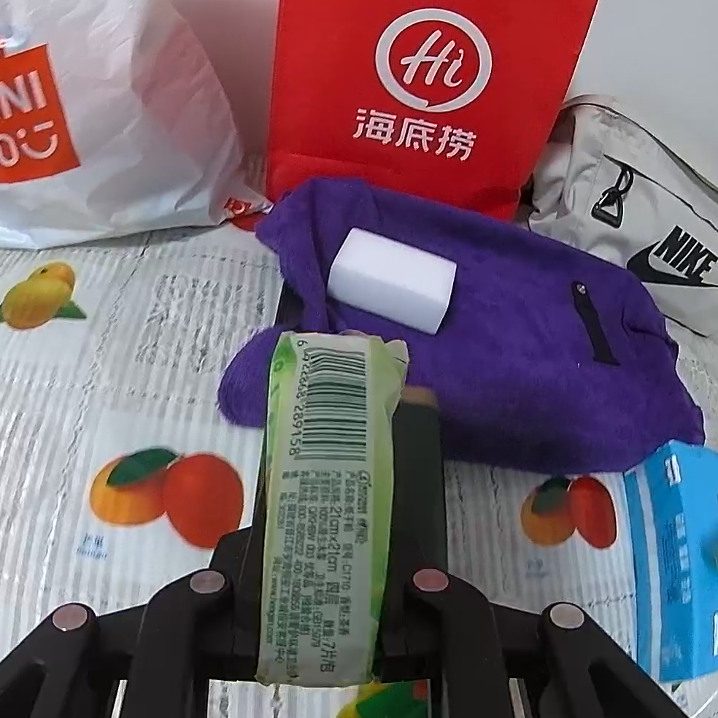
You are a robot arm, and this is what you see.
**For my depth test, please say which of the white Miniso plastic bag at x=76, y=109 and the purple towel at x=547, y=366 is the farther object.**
The purple towel.

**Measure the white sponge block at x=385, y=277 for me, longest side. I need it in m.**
Approximately 0.080 m.

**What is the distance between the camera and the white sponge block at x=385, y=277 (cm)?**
Approximately 28.2 cm.

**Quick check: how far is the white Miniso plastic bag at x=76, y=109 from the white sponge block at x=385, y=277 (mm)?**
Approximately 220 mm.

